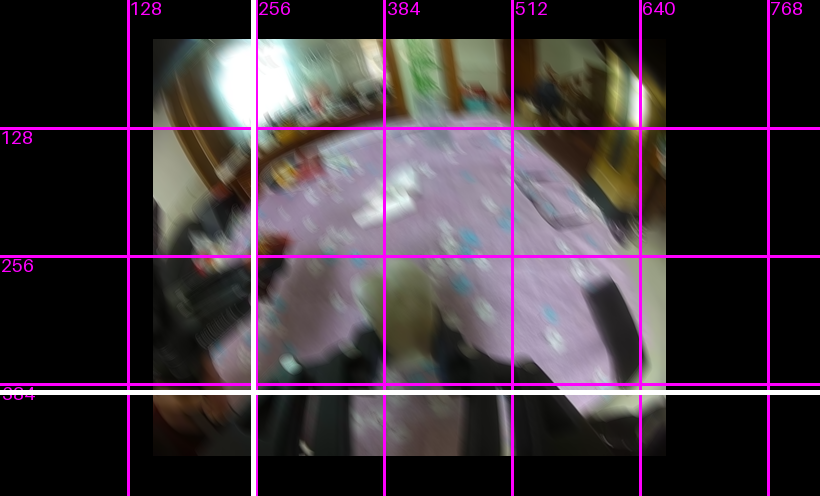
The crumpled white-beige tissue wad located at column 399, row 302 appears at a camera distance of 9.8 cm.
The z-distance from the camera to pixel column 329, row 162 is 53.0 cm.
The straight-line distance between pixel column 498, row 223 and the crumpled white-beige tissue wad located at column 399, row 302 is 24.9 cm.
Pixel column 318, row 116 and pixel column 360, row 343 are 104.2 cm apart.
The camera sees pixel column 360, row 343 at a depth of 8.1 cm.
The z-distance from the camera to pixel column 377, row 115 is 69.9 cm.
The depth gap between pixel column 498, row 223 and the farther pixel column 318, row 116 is 41.4 cm.
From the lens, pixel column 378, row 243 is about 29.9 cm away.
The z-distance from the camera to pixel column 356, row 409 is 16.5 cm.
